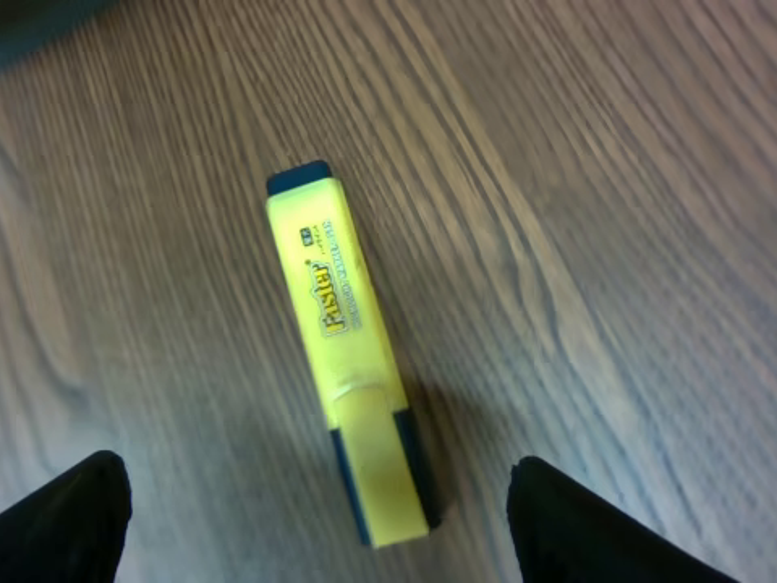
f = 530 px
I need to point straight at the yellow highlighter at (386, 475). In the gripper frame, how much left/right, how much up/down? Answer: Right by 1.7 centimetres, down by 3.5 centimetres.
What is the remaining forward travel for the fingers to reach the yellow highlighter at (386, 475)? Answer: 3.8 centimetres.
